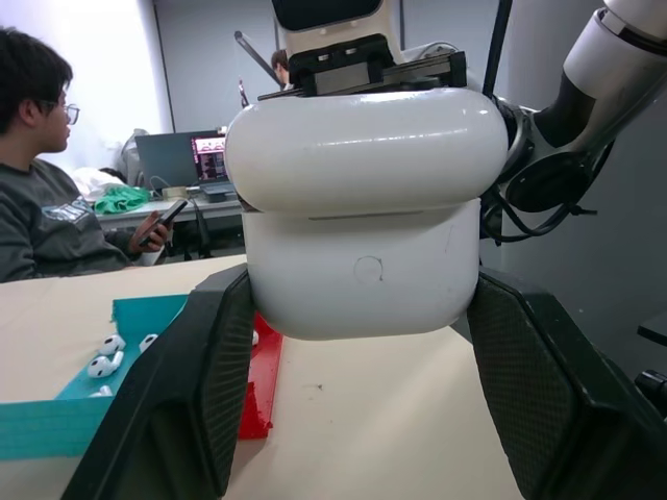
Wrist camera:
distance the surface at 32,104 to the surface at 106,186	55 cm
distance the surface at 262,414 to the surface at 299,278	18 cm
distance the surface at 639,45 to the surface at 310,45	23 cm
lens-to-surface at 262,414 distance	24 cm
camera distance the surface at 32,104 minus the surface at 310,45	69 cm
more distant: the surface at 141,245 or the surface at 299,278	The surface at 141,245
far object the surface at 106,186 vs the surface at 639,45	The surface at 106,186
